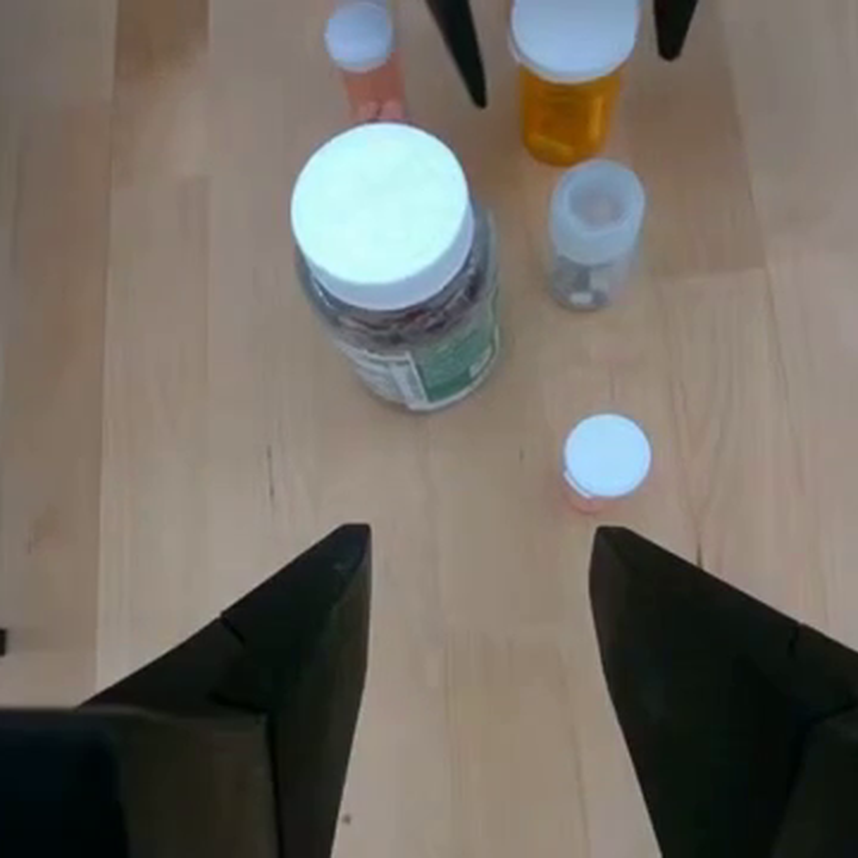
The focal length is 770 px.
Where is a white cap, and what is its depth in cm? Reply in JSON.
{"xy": [382, 213], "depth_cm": 21.0}
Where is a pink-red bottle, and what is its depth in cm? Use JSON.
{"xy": [370, 34], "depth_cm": 28.5}
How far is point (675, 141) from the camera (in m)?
0.329
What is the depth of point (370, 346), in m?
0.240
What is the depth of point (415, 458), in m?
0.311
